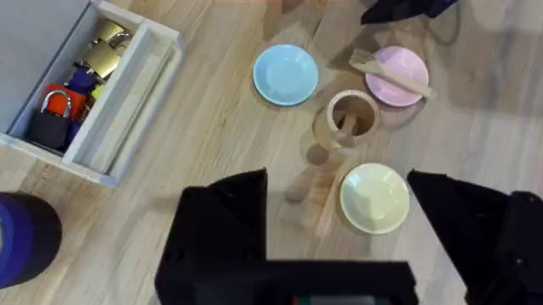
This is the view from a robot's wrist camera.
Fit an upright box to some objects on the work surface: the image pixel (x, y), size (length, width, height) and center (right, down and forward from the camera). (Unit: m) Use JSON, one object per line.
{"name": "wooden cup", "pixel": [327, 132], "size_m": [0.064, 0.053, 0.062], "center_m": [0.078, -0.029, 0.343]}

